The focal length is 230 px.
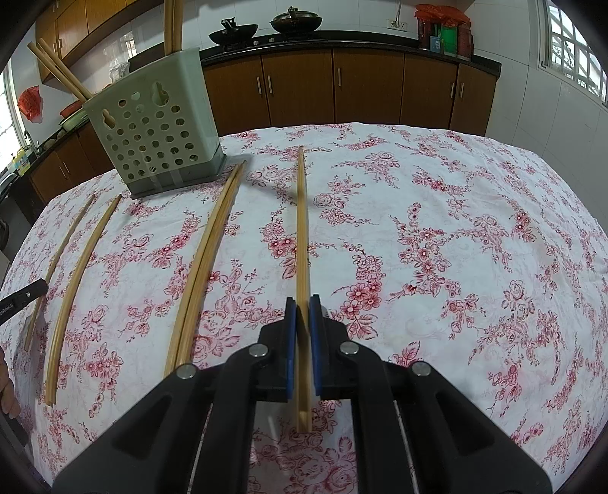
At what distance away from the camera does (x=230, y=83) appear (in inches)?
39.07

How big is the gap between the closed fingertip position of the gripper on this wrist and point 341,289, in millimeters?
26

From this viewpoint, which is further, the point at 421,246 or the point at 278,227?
the point at 278,227

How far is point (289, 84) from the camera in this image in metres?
1.031

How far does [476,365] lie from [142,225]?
0.955 ft

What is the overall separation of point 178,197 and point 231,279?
0.435 feet

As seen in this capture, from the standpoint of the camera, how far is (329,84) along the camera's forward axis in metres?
1.037

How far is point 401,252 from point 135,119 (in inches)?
10.27

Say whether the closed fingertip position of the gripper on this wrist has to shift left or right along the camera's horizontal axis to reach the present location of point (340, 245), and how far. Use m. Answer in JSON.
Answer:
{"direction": "right", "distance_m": 0.025}

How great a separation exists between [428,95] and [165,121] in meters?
1.469

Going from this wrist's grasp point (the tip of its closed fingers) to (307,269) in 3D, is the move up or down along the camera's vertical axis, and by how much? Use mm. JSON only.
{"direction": "up", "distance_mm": 23}

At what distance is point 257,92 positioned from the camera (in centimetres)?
105.4

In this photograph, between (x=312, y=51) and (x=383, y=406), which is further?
(x=312, y=51)

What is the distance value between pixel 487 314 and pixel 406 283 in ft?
0.205

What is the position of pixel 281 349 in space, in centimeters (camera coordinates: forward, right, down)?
(7.7, -0.8, 3.6)

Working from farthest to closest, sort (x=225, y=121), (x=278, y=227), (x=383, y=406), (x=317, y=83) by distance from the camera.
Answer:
(x=225, y=121)
(x=317, y=83)
(x=278, y=227)
(x=383, y=406)

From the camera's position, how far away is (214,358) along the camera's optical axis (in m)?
0.112

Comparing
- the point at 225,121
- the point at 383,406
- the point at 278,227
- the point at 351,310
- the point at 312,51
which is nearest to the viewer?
the point at 383,406

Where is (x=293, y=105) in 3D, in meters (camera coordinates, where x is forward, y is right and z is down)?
(1.125, -0.049, -0.795)

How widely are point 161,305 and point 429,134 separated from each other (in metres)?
0.391

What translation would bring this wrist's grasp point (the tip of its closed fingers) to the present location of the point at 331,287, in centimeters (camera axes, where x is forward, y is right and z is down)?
(0.8, 1.6, -1.3)

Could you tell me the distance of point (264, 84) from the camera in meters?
1.024

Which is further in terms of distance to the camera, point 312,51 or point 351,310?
point 312,51

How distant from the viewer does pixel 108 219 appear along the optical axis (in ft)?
0.689

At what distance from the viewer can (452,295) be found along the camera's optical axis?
12.3cm

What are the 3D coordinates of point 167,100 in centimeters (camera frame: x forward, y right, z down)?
(15.2, -12.1, -13.2)

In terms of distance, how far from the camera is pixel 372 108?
1137 millimetres
